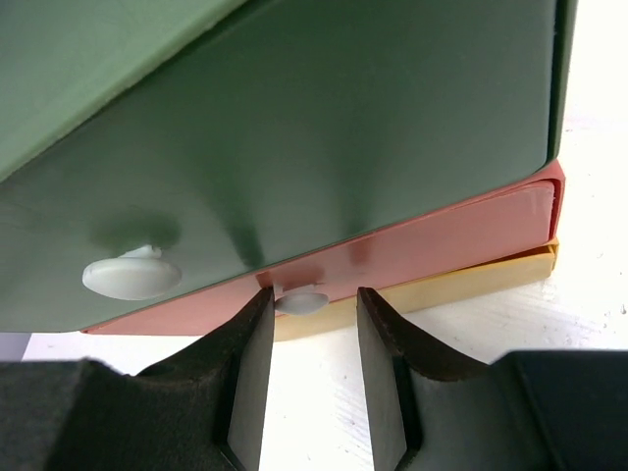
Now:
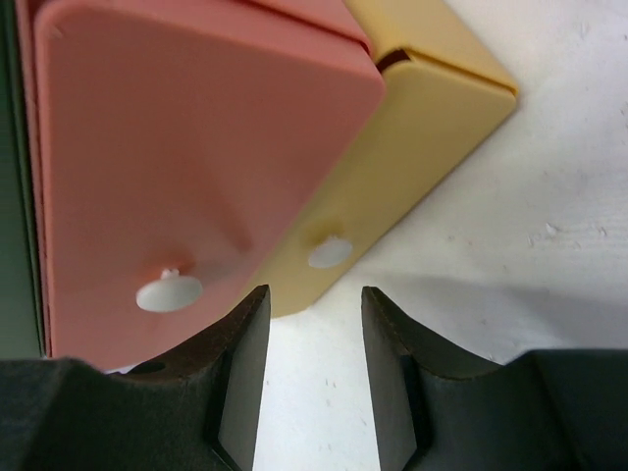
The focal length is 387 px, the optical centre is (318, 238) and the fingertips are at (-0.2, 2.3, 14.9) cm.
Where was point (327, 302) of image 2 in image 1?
[307, 340]
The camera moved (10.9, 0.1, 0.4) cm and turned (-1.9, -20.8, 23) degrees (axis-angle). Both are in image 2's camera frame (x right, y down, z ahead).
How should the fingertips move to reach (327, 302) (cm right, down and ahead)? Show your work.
Same point in image 1: (307, 340)
Lens distortion: small
Corrected for the turn = (307, 340) rotated by (1.9, 20.8, -23) degrees = (491, 300)
Shift in x = 491 - 327 = 164 px
Pixels from centre = 491 - 318 = 173 px
Depth = (focal length × move right - pixels from centre × move ahead) / shift = (387 × 10.9 - 173 × 0.4) / 164 = (4218.3 - 69.2) / 164 = 4149.1 / 164 = 25.3 cm
Right of the camera = (x - centre x) × depth / focal length = (327 - 318) × 25.3 / 387 = 0.6 cm
Down from the camera = (y - centre y) × depth / focal length = (302 - 238) × 25.3 / 387 = 4.2 cm
From the fingertips = (right, down, depth) - fingertips = (0.6, 4.2, 25.3) - (-0.2, 2.3, 14.9) = (0.8, 1.9, 10.4) cm
Between the fingers? no
